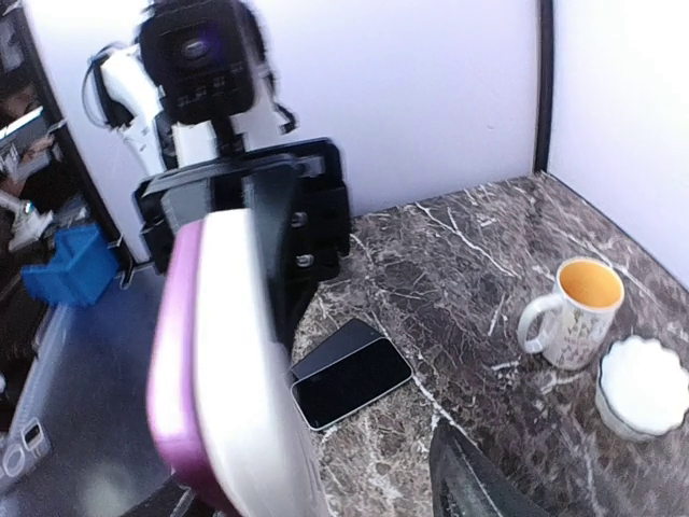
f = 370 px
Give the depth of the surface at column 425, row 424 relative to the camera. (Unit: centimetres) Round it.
39
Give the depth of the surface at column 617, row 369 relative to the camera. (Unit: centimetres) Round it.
36
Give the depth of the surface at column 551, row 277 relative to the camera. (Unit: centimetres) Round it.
52
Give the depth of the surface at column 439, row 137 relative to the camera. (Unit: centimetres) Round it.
75
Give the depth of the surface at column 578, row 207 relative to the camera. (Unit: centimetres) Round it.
65
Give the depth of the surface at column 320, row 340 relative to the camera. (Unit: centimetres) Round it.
52
